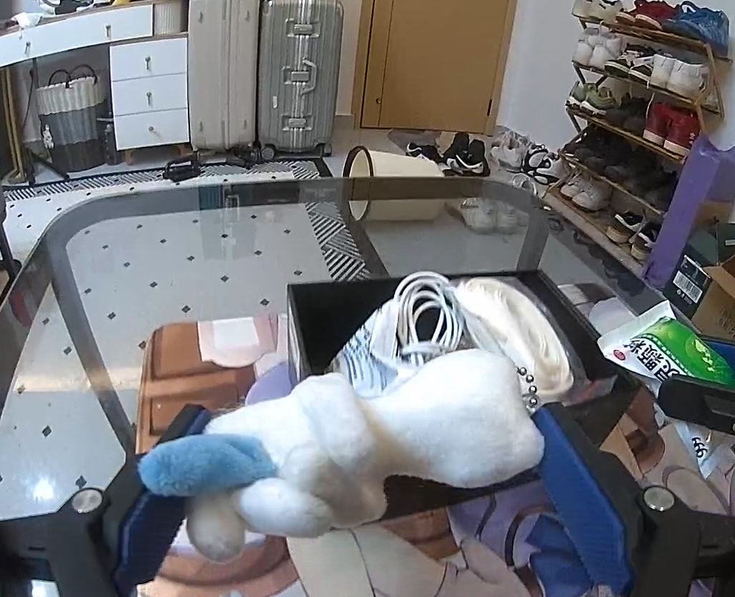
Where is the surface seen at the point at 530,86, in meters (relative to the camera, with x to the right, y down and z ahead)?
(0.938, -1.219, 2.194)

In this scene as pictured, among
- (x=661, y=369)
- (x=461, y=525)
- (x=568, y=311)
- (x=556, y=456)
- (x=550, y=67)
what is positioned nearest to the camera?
(x=556, y=456)

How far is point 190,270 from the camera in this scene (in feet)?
1.271

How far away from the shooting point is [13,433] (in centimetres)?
20.9

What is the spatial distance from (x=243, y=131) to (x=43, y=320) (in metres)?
1.664

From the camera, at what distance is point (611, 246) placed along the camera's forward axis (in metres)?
1.494

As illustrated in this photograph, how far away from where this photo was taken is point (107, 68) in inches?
58.17

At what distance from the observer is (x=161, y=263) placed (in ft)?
1.279

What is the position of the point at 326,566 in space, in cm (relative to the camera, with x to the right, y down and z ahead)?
(-2.1, 13.2, 18.7)

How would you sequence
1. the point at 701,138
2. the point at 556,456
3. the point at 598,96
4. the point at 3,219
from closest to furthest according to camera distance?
1. the point at 556,456
2. the point at 3,219
3. the point at 701,138
4. the point at 598,96

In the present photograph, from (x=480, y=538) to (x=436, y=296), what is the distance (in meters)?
0.143

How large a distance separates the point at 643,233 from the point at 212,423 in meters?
1.731

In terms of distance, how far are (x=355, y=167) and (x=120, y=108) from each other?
3.622ft

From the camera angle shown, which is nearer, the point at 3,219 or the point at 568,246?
the point at 568,246

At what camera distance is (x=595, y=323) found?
37.3 centimetres

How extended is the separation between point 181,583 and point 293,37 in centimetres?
184.6

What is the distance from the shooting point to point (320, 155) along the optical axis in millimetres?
1924

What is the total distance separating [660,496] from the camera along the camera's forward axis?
6.6cm

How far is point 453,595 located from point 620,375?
0.149 m

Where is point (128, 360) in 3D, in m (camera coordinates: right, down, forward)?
(-0.174, 0.046, 0.282)

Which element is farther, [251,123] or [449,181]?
[251,123]

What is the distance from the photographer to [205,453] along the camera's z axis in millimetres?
80
